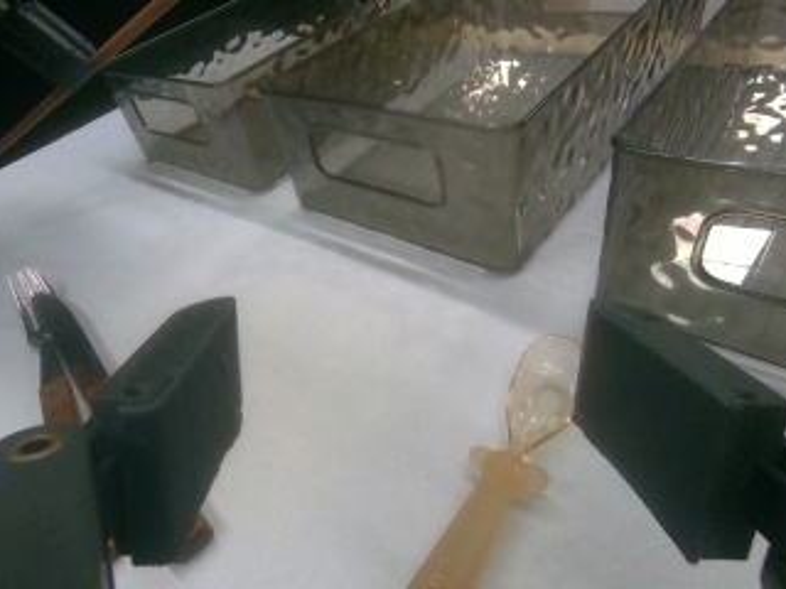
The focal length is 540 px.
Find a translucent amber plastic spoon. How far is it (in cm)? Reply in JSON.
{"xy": [539, 406], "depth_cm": 20.2}
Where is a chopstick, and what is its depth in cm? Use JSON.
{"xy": [60, 94], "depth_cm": 30.5}
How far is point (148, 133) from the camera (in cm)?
40.2
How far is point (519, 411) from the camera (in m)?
0.202
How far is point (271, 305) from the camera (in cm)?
27.5
